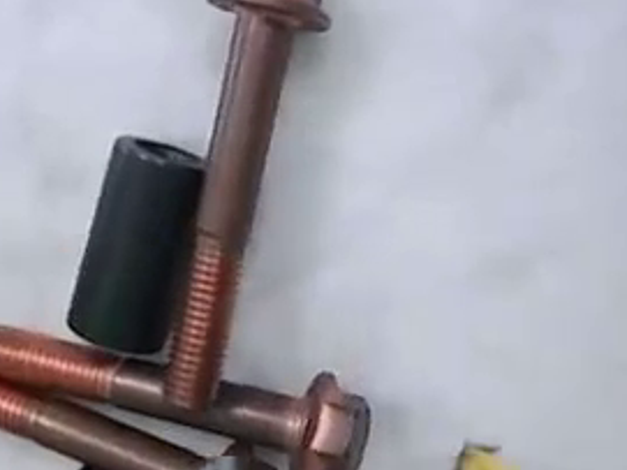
Tell me the distance from the viewpoint to the spot at pixel column 292, row 267.
19.1 cm from the camera.
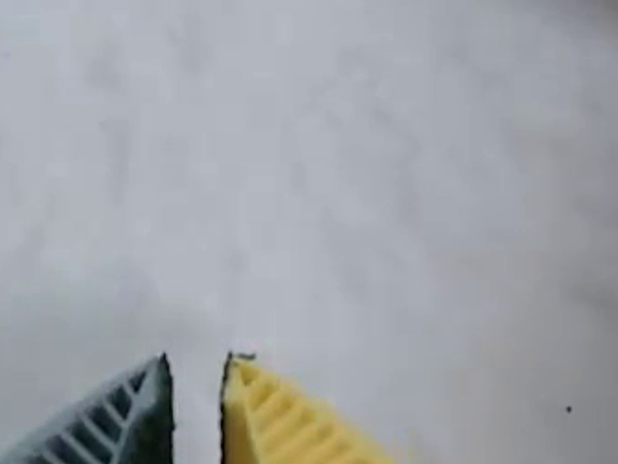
Tell me the distance from the viewpoint to the spot at pixel column 92, row 45.
17.0 cm from the camera.
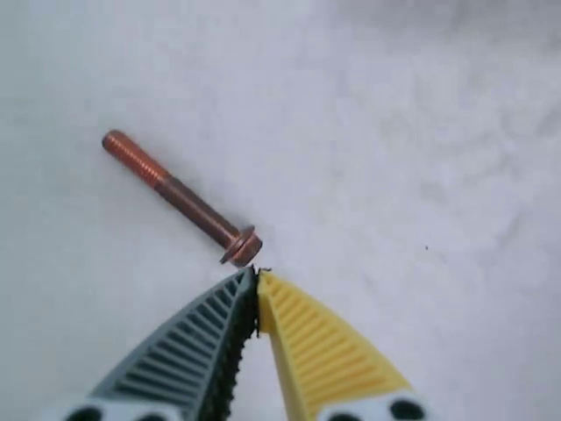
Tell me the distance from the viewpoint to the loose copper bolt at column 179, row 197.
15.9 cm from the camera.
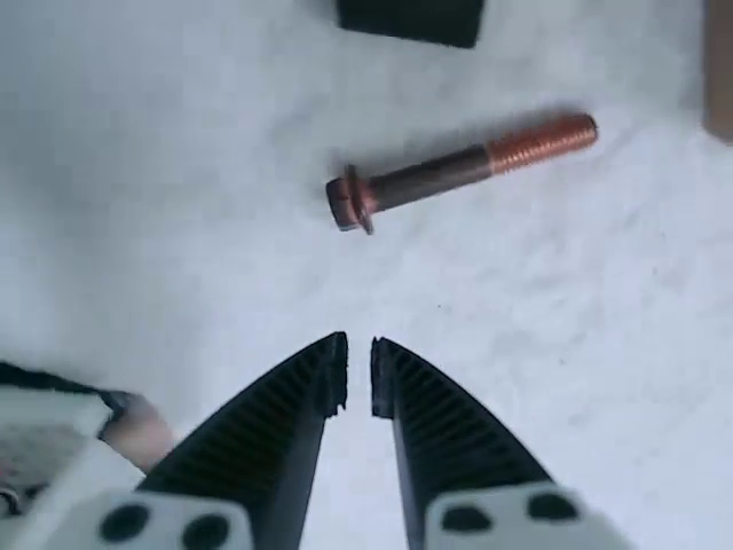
Tell me the distance from the viewpoint to the copper bolt at column 457, row 171.
14.8 cm from the camera.
